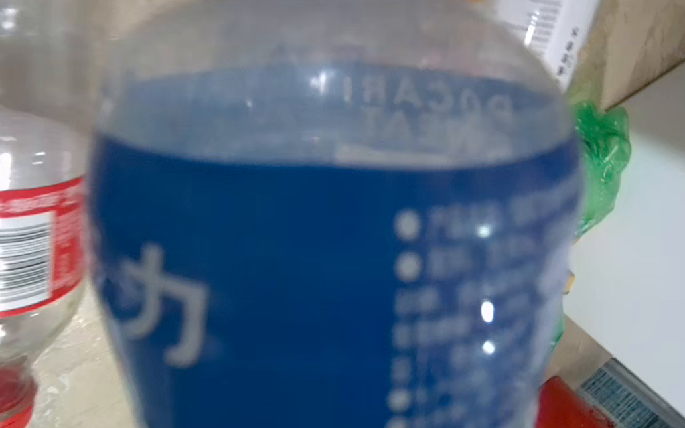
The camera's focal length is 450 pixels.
point (532, 24) depth estimate ... 220 mm.
point (16, 327) / point (36, 302) distance ... 11 mm.
distance camera to point (16, 327) ... 151 mm.
farthest of point (661, 298) and point (44, 227) ... Point (661, 298).
point (680, 393) depth ... 452 mm.
point (36, 302) distance to camera ... 150 mm.
